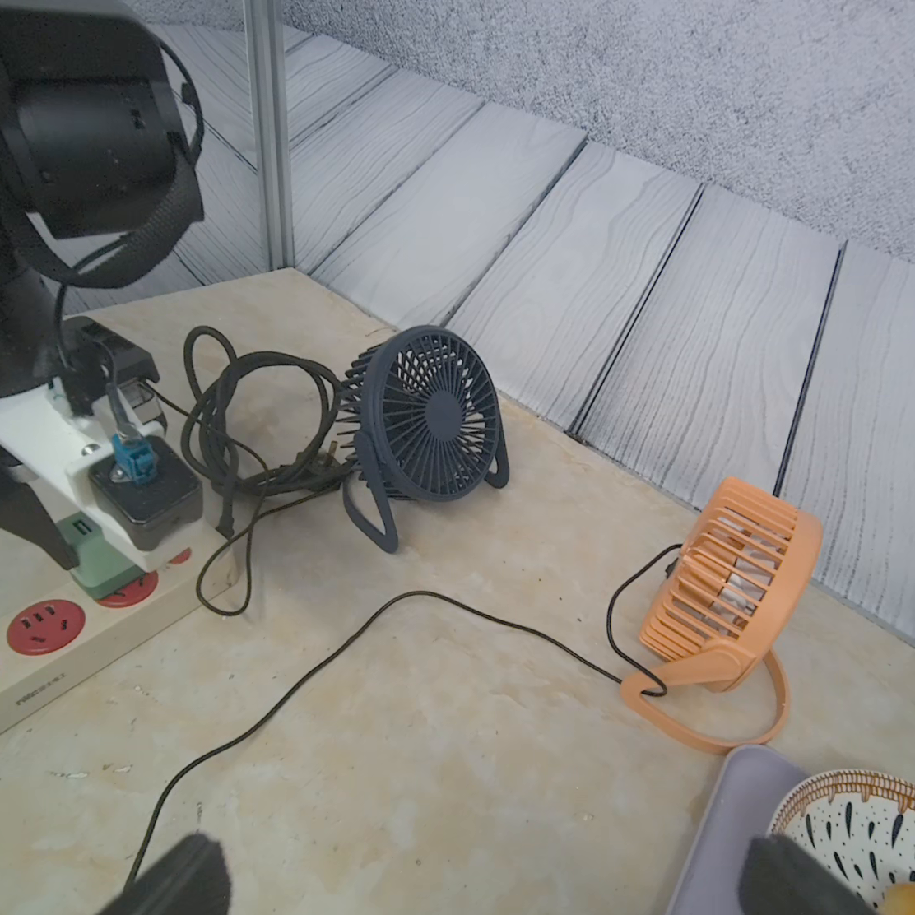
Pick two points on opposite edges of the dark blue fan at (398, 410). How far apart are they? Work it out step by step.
True span ≈ 12.1 cm
Edges: (364, 352), (451, 499)
Span in the image = √((451 − 364)² + (499 − 352)²) = 171 px
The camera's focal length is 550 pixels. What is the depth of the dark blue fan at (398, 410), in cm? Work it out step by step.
Depth = focal length × true span / span in the image = 550 × 12.1 / 171 = 38.9 cm
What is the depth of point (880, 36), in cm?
36.7
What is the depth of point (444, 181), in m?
0.585
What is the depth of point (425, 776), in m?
0.329
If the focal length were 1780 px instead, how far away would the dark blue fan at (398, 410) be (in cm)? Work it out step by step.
Depth = focal length × true span / span in the image = 1780 × 12.1 / 171 = 126.0 cm
